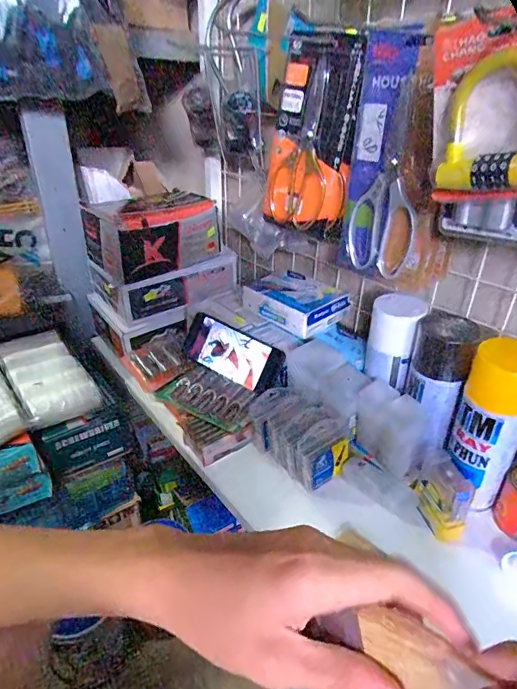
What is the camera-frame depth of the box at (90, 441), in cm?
61.6
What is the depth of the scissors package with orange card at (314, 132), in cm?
56.8
